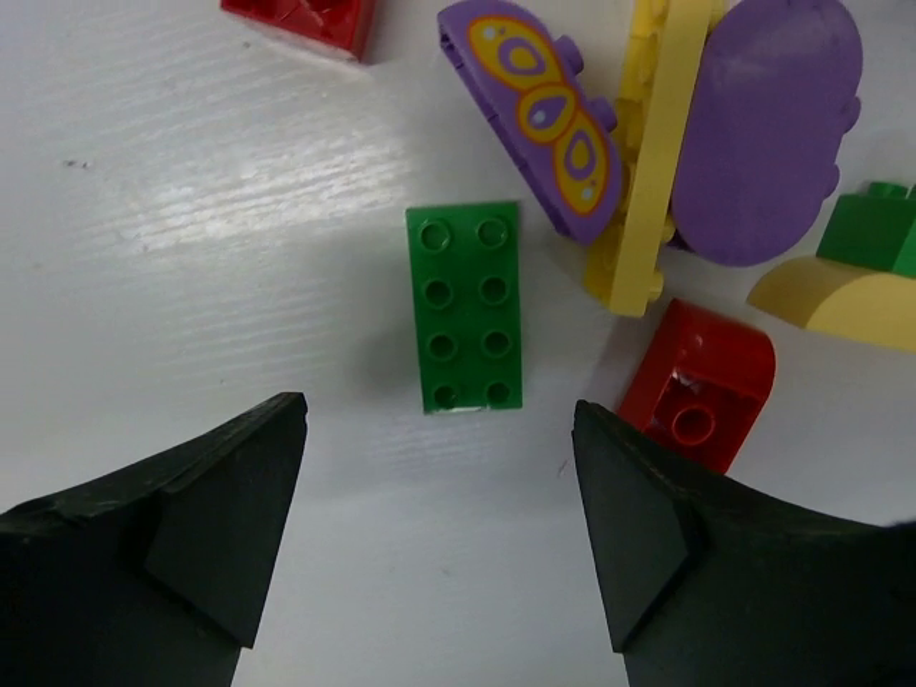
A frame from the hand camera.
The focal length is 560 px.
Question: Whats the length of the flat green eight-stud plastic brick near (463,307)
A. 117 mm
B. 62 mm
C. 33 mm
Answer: B

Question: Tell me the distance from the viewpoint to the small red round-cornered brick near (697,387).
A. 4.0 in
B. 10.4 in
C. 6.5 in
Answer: C

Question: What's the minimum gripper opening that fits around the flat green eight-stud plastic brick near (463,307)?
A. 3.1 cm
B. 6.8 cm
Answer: A

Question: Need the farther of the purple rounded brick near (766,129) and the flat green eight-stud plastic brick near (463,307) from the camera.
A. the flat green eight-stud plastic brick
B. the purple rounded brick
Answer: A

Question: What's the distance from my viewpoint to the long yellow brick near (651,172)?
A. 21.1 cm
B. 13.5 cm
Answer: B

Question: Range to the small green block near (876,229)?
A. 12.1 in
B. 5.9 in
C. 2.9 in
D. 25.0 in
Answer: B

